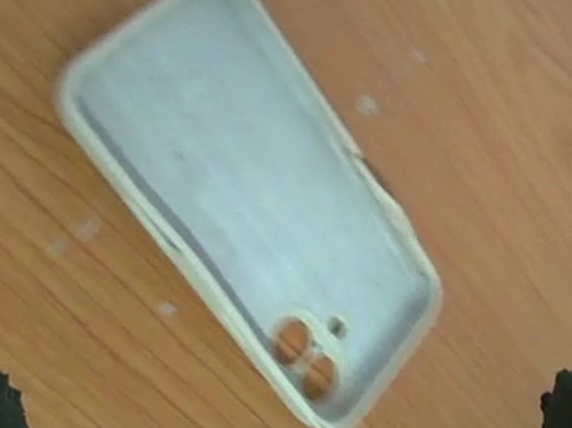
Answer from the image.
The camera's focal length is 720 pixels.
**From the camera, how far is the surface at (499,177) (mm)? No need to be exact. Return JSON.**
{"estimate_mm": 310}

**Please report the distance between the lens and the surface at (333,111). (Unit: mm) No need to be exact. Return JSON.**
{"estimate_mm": 261}

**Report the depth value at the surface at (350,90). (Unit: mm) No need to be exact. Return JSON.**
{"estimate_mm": 267}

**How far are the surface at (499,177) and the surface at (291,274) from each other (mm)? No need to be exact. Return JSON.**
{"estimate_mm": 114}

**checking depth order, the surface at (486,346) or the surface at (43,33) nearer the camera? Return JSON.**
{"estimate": "surface at (43,33)"}

